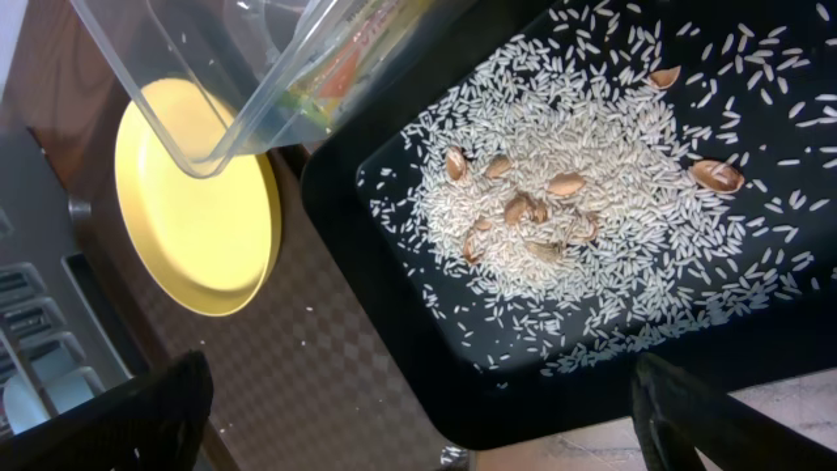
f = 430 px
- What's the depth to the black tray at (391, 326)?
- 252 mm or so.
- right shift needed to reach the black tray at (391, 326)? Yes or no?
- No.
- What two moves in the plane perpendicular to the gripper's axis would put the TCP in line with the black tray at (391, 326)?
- Shift 14 mm to the left and 84 mm down.
